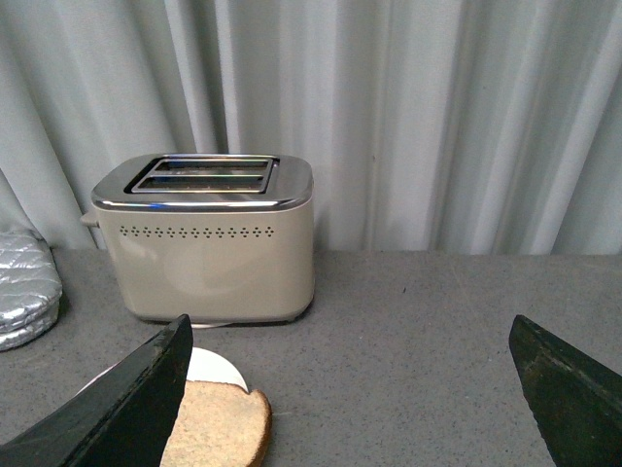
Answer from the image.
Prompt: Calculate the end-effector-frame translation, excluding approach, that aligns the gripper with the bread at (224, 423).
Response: I'd say 88mm to the left and 252mm down.

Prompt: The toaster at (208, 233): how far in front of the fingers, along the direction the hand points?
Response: 288mm along the approach axis.

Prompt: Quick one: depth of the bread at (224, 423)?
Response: It's roughly 350mm from the lens.

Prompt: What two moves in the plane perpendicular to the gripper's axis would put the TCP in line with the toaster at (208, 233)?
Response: Move the gripper 120mm to the left and 135mm down.

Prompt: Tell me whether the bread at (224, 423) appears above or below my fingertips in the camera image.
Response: The bread at (224, 423) appears below the fingertips in the camera image.

